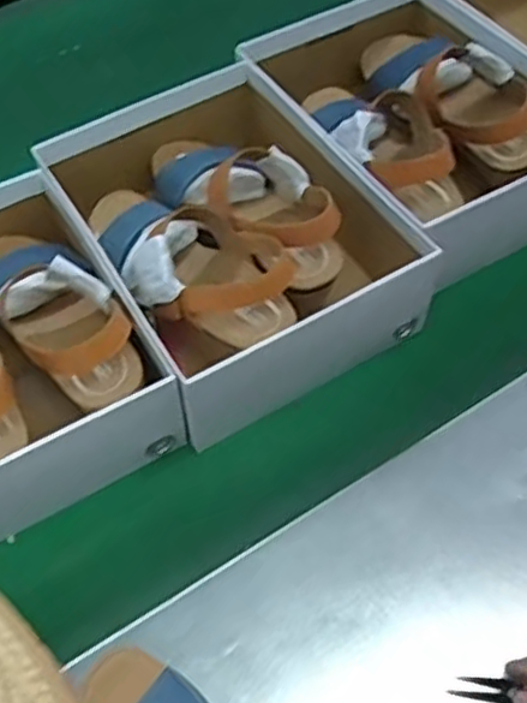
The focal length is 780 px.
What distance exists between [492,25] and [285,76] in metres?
0.223

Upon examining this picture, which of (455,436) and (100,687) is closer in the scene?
(100,687)

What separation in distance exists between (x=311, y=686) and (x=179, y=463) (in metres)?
0.199

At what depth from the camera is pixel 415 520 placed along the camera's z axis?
0.604m

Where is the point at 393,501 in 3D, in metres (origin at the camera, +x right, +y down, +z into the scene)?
(0.098, 0.114, 0.609)

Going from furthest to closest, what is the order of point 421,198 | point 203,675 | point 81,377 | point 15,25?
point 15,25 > point 421,198 > point 81,377 > point 203,675

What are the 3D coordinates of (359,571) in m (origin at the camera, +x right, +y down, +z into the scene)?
(0.069, 0.160, 0.581)

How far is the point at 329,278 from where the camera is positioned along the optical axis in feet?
2.111

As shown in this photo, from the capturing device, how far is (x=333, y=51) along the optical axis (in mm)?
856

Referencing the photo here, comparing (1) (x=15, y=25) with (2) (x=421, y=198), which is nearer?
(2) (x=421, y=198)

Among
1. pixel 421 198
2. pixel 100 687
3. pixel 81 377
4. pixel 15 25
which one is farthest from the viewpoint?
pixel 15 25

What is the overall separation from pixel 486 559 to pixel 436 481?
0.066 metres

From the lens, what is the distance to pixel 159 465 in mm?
648

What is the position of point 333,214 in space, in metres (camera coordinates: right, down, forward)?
(0.056, -0.111, 0.638)

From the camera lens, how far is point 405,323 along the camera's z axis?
692 millimetres

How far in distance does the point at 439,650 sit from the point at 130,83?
2.414 feet

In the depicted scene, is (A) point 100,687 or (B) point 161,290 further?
(B) point 161,290

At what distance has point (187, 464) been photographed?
65.0 cm

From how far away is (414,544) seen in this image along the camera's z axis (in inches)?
23.45

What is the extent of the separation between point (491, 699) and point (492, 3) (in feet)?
2.987

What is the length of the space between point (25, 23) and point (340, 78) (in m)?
0.414

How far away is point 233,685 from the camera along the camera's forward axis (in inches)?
21.16

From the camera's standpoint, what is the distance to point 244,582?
564 mm
